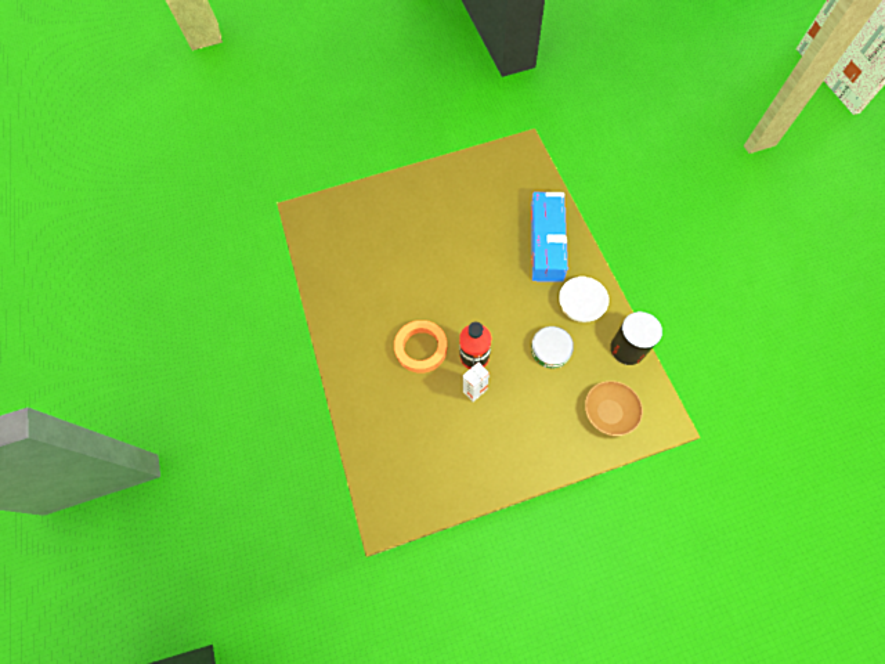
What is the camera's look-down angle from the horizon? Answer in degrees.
66
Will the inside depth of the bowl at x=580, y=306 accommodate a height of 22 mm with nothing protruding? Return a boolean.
True
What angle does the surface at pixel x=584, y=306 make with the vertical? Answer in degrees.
88
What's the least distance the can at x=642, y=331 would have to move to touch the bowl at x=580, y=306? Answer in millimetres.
48
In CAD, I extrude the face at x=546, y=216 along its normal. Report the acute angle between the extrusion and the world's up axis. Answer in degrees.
0
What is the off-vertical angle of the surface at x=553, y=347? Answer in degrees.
90
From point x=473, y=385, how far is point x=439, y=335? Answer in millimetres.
174
